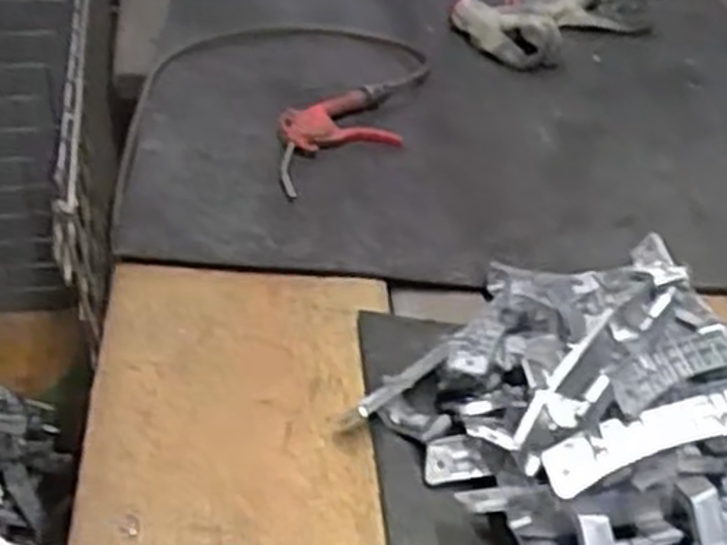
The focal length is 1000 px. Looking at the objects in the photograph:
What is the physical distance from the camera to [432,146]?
3.572 ft

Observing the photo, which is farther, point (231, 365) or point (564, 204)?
point (564, 204)

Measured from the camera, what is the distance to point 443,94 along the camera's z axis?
119.2 centimetres

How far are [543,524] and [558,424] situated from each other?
0.197ft

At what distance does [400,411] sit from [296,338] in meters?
0.124

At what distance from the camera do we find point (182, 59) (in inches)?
46.44

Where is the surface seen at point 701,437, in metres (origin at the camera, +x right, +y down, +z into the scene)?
(0.195, 0.095, 0.575)

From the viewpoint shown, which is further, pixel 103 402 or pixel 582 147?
pixel 582 147

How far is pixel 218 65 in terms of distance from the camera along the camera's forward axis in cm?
117.7

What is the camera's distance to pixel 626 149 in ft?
3.657

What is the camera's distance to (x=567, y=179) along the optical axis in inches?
41.15

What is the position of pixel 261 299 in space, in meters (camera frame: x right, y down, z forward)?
(-0.085, 0.022, 0.839)

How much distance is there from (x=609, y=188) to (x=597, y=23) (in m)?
0.384

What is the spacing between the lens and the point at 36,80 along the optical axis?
5.043 ft

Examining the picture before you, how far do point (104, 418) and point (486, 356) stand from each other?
0.274 meters

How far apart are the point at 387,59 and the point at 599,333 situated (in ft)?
2.306

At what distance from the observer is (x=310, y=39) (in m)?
1.299

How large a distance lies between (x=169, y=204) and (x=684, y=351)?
528 millimetres

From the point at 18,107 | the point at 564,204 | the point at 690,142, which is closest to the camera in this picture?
the point at 564,204

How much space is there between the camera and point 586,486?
56.6 centimetres

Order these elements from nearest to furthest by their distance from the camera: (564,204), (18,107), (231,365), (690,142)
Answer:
1. (231,365)
2. (564,204)
3. (690,142)
4. (18,107)

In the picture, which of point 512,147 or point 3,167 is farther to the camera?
point 3,167

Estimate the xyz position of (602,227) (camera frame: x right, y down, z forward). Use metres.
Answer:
(0.234, -0.044, 0.977)
